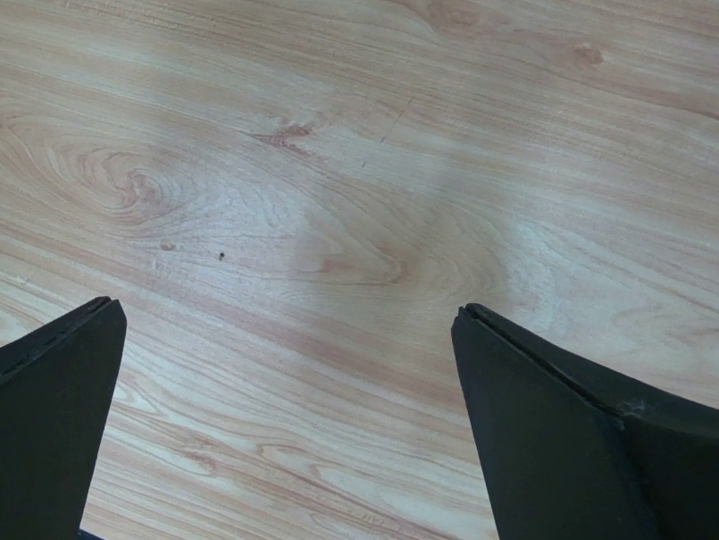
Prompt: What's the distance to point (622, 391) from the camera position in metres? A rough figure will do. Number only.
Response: 0.09

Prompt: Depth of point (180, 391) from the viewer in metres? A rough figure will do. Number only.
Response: 0.25

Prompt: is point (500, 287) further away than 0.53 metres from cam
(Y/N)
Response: N.

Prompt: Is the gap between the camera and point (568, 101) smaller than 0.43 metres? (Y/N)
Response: Y.

